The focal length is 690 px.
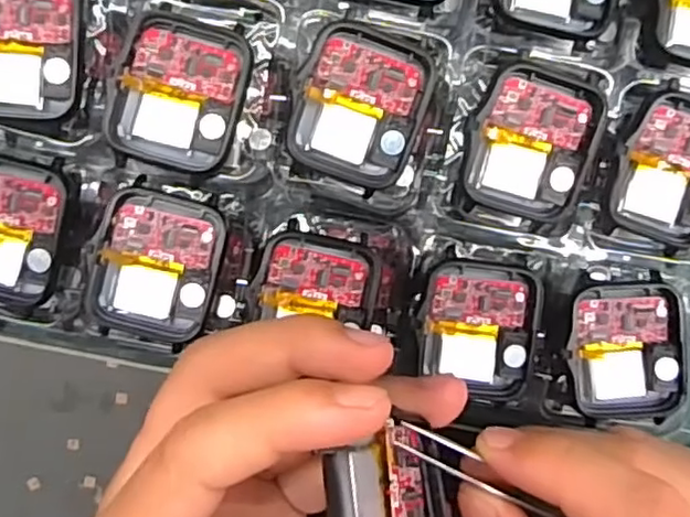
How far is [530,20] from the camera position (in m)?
0.21

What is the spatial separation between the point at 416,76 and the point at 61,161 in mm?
109

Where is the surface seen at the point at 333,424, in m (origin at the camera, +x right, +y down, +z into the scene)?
(-0.002, 0.035, 0.145)

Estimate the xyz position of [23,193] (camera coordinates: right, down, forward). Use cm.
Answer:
(-9.6, -2.0, 20.6)

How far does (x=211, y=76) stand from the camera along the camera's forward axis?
20.2 cm

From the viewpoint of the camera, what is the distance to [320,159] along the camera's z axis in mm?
208

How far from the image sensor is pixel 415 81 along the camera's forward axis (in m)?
0.20

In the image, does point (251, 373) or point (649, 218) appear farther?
point (649, 218)

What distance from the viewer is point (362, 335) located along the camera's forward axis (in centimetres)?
17.1

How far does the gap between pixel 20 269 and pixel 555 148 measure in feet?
0.55

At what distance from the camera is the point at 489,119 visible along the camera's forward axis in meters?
0.20

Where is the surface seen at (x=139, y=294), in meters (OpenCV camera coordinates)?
(-0.063, 0.011, 0.211)

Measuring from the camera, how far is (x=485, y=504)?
181 millimetres

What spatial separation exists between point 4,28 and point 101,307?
0.281ft

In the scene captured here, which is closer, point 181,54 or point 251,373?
point 251,373

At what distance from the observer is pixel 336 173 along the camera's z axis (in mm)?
210

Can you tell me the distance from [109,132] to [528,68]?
0.405 feet

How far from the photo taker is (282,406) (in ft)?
0.48

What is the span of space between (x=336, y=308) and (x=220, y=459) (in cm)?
7.8
